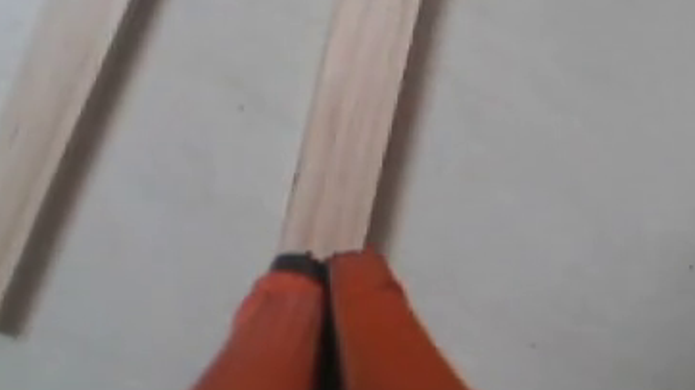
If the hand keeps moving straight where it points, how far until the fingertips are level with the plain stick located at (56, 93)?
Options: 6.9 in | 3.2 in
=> 3.2 in
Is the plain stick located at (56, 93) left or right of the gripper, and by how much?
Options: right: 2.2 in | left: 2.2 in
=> left: 2.2 in
